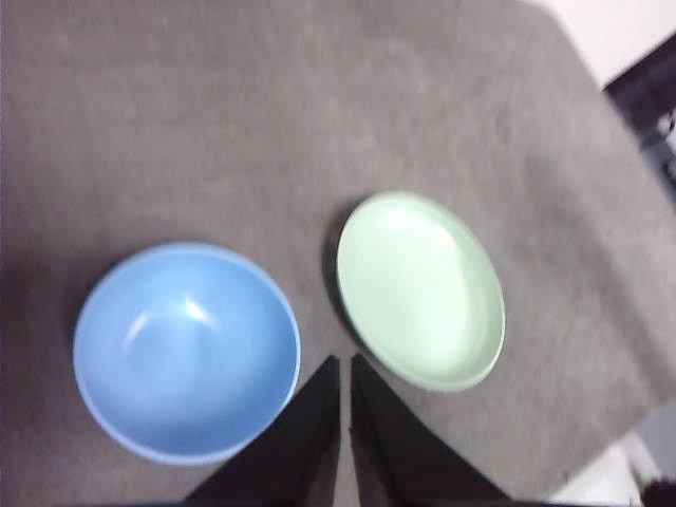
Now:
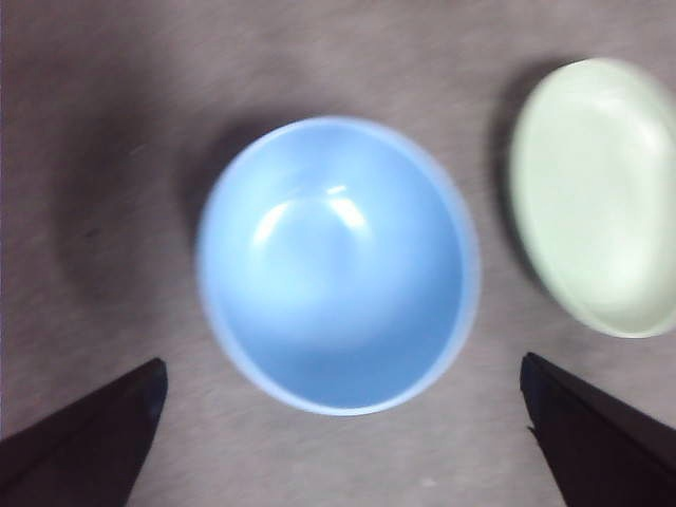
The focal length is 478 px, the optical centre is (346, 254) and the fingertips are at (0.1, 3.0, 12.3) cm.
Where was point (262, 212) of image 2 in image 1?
[128, 323]
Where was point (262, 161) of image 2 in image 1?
[123, 284]
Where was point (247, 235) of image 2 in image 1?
[116, 341]
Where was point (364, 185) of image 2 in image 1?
[212, 294]
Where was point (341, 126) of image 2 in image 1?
[189, 252]
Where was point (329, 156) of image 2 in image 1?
[180, 275]
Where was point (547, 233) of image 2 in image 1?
[374, 320]
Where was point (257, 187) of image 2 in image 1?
[121, 304]
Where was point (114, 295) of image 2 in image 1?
[7, 402]
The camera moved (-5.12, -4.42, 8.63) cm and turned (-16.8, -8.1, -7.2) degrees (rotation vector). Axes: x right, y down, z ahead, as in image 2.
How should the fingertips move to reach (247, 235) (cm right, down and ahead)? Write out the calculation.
Same point in image 1: (116, 341)
Lens distortion: small
With the camera's turn undone = (116, 341) rotated by (16.8, 8.1, 7.2) degrees = (195, 175)
Parallax in y = 175 − 235 = -60 px
Pixels from centre = 175 − 254 = -79 px
Depth = (focal length × move down − pixels from centre × move ahead) ÷ parallax = (478 × (-4.42) − (-79) × 8.63) ÷ (-60) = (-2112.76 − (-681.77)) ÷ (-60) = -1430.99 ÷ (-60) = 23.8 cm
Right of the camera = (x − centre x) × depth ÷ focal length = (247 − 346) × 23.8 ÷ 478 = -4.9 cm
Down from the camera = (y − centre y) × depth ÷ focal length = (235 − 254) × 23.8 ÷ 478 = -0.9 cm
From the fingertips = (right, down, depth) − fingertips = (-4.9, -0.9, 23.8) − (0.1, 3.0, 12.3) = (-5.0, -3.9, 11.5) cm
Between the fingers? no
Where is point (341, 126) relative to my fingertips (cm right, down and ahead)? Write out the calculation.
Same point in image 1: (189, 252)
Lens distortion: small
With the camera's turn undone = (189, 252) rotated by (16.8, 8.1, 7.2) degrees = (266, 94)
Parallax in x = 266 − 341 = -75 px
Pixels from centre = 266 − 346 = -80 px
Depth = (focal length × move right − pixels from centre × move ahead) ÷ parallax = (478 × (-5.12) − (-80) × 8.63) ÷ (-75) = (-2447.36 − (-690.4)) ÷ (-75) = -1756.96 ÷ (-75) = 23.4 cm
Right of the camera = (x − centre x) × depth ÷ focal length = (341 − 346) × 23.4 ÷ 478 = -0.2 cm
Down from the camera = (y − centre y) × depth ÷ focal length = (126 − 254) × 23.4 ÷ 478 = -6.3 cm
From the fingertips = (right, down, depth) − fingertips = (-0.2, -6.3, 23.4) − (0.1, 3.0, 12.3) = (-0.3, -9.3, 11.1) cm
Between the fingers? no
